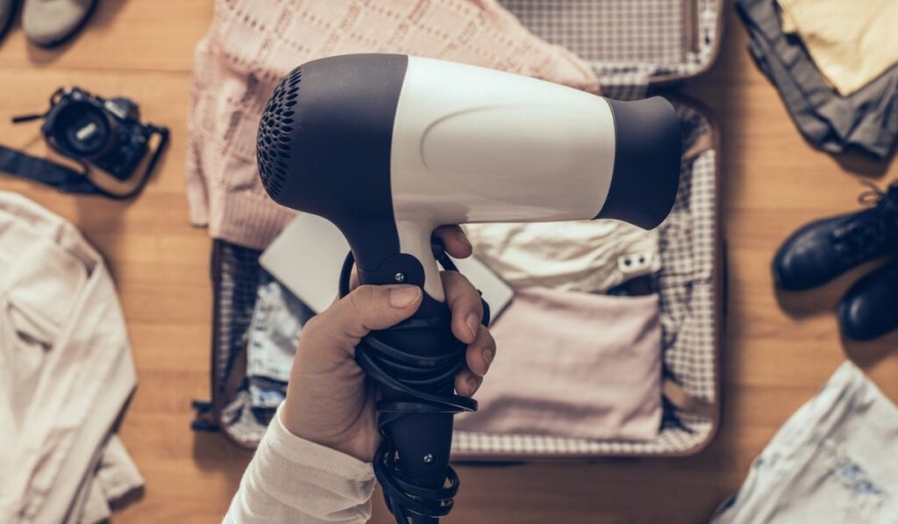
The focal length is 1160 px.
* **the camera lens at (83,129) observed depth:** 1101 mm.
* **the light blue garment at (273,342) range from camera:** 1081 mm.
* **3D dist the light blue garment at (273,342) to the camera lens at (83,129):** 273 mm.
